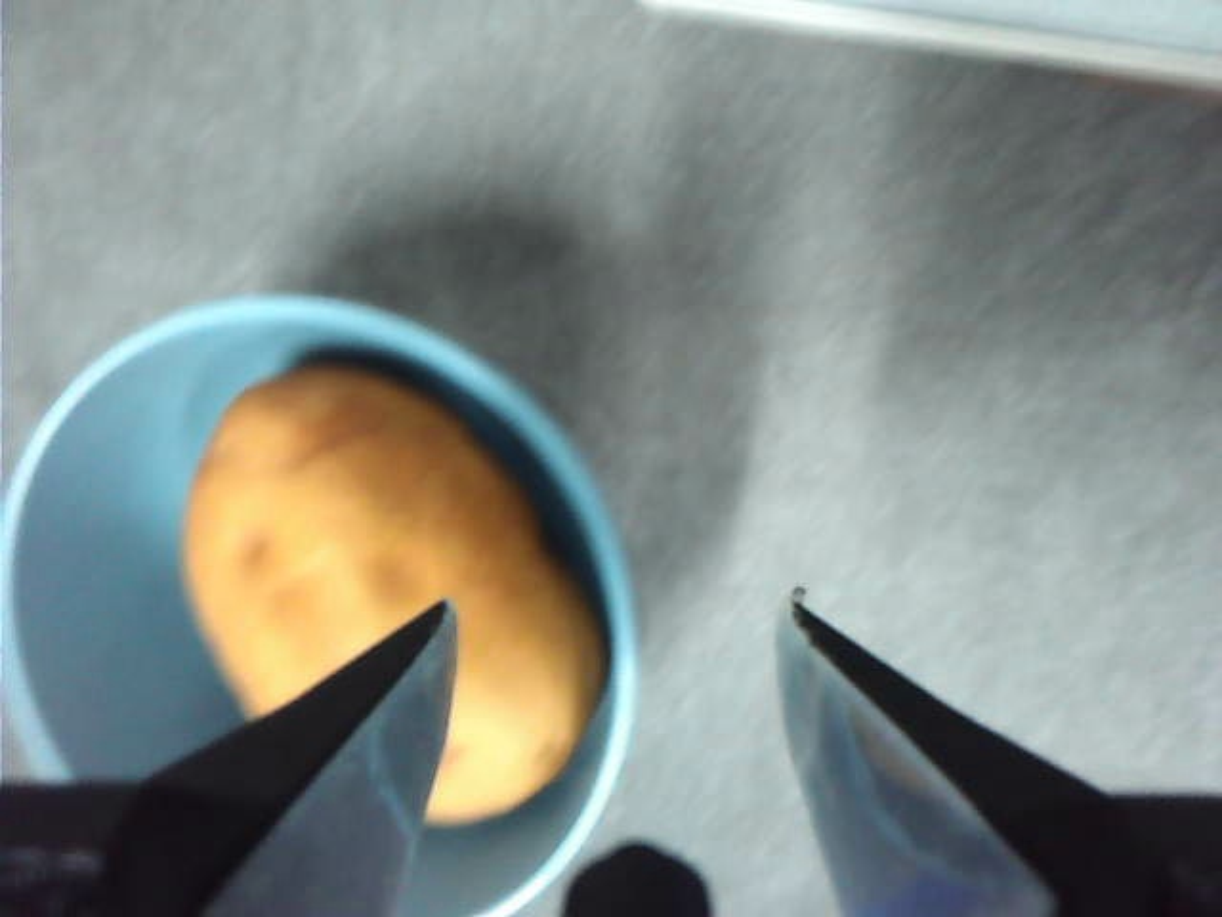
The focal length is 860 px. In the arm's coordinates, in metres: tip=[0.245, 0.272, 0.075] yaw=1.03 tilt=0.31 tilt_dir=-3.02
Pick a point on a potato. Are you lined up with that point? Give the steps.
Potato: at (350, 507)
Spot straight below the gripper: (681, 529)
Error right in the image ~ -0.051 m
Error up in the image ~ 0.014 m
Image right, in the arm's axes = (cos(yaw), sin(yaw)) = (cos(1.03), sin(1.03)) = (0.515, 0.857)
Image up, in the arm's axes = (-sin(yaw), cos(yaw)) = (-0.857, 0.515)
Move = error right * image right + error up * image up = -0.051 * (0.515, 0.857) + 0.014 * (-0.857, 0.515) = (-0.038, -0.036) m
Target = tip + move = (0.245, 0.272) + (-0.038, -0.036) = (0.207, 0.236) m
Length of the move = sqrt((-0.038)**2 + (-0.036)**2) = 0.052 m
Lined up (within 0.02 m)? 0.052 >= 0.02, so no
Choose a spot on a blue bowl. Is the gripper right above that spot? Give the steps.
Blue bowl: at (117, 688)
Spot straight below the gripper: (681, 529)
Error right in the image ~ -0.109 m
Error up in the image ~ -0.029 m
Image right, in the arm's axes = (cos(yaw), sin(yaw)) = (cos(1.03), sin(1.03)) = (0.515, 0.857)
Image up, in the arm's axes = (-sin(yaw), cos(yaw)) = (-0.857, 0.515)
Move = error right * image right + error up * image up = -0.109 * (0.515, 0.857) + (-0.029) * (-0.857, 0.515) = (-0.031, -0.108) m
Target = tip + move = (0.245, 0.272) + (-0.031, -0.108) = (0.214, 0.164) m
Length of the move = sqrt((-0.031)**2 + (-0.108)**2) = 0.112 m
Lined up (within 0.02 m)? 0.112 >= 0.02, so no
